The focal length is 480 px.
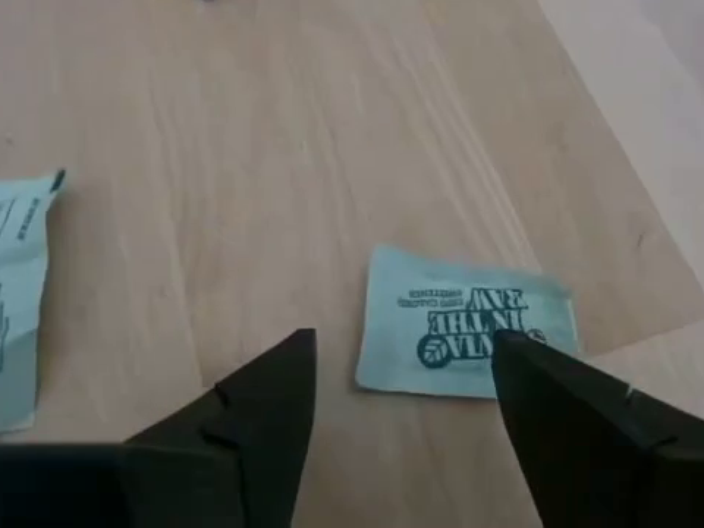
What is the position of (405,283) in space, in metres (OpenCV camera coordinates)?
(0.014, 0.005, 0.122)

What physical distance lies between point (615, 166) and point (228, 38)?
0.421 feet

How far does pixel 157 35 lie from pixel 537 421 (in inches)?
5.70

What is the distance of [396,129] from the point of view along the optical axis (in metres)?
0.142

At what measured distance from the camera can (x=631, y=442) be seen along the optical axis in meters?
0.059

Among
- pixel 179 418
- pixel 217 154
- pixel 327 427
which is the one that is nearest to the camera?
pixel 179 418

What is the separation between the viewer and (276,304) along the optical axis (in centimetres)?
11.4

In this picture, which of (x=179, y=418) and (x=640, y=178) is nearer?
(x=179, y=418)

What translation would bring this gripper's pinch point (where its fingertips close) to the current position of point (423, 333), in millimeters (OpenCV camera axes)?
(6, -2, 8)

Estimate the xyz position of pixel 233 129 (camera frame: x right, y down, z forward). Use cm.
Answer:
(-3.3, -3.7, 13.3)

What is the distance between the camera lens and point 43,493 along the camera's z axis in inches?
1.41

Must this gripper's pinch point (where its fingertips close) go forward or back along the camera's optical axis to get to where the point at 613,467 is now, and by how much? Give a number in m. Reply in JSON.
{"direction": "back", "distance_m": 0.046}

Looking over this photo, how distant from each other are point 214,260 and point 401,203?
0.052 metres

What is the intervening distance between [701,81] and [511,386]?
158mm

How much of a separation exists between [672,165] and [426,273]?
0.099 metres

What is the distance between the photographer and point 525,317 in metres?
0.122

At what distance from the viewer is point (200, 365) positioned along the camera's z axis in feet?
0.347

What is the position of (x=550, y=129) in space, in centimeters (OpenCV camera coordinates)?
(6.4, -4.3, 15.2)

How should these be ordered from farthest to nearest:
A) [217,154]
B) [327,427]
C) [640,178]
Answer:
1. [640,178]
2. [217,154]
3. [327,427]

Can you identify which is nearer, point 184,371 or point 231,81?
point 184,371

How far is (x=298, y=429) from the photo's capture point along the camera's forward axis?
8.7cm

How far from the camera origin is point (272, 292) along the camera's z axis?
11.5 centimetres

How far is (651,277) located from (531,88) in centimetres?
7.2

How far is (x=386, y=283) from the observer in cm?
12.1

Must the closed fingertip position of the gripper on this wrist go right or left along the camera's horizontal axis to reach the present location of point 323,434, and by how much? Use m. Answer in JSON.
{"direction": "left", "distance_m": 0.018}

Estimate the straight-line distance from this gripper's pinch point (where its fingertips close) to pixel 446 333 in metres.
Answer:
0.015
